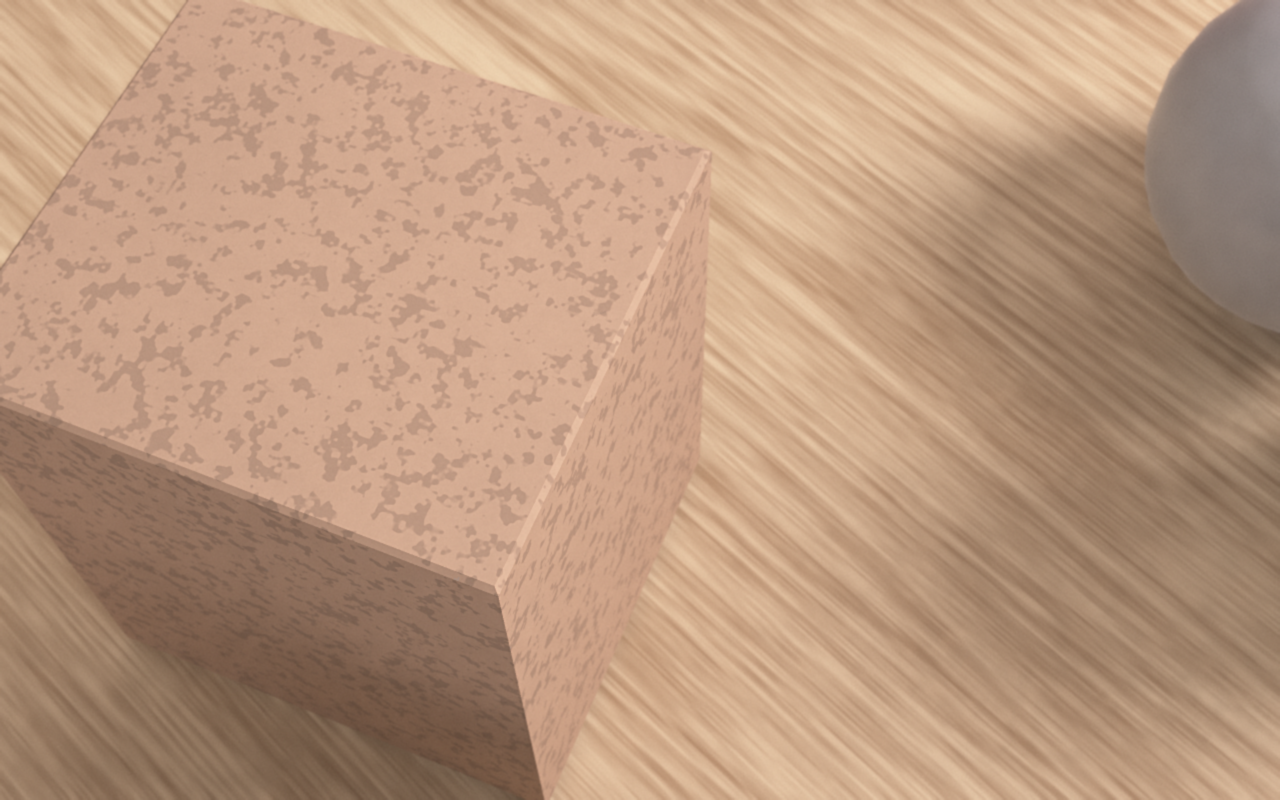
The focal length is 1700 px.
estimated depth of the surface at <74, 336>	22.3 cm.
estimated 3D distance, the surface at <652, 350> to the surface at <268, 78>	6.7 cm.
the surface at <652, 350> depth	24.4 cm.
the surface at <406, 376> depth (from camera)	21.9 cm.
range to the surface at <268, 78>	24.3 cm.
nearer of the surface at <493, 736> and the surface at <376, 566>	The surface at <376, 566>.
